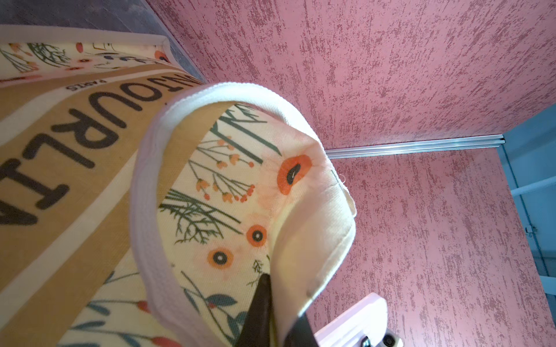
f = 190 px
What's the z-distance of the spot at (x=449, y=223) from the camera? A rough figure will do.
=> 29 in
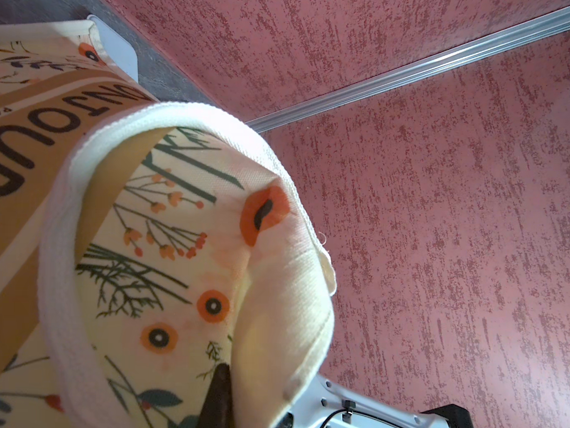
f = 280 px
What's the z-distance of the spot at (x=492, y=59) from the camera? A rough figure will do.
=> 31 in
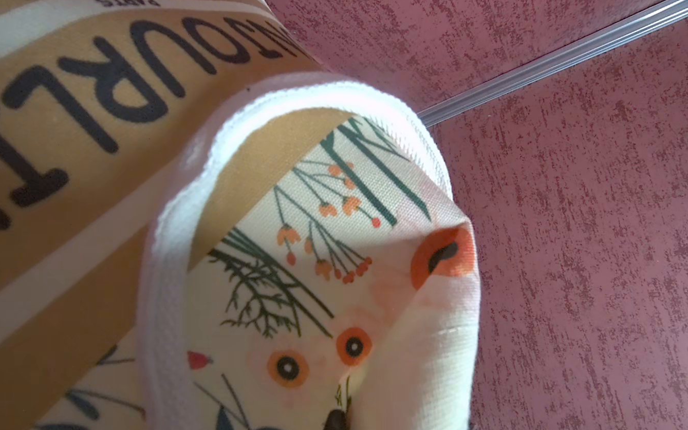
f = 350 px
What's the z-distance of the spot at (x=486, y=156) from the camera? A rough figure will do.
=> 33 in
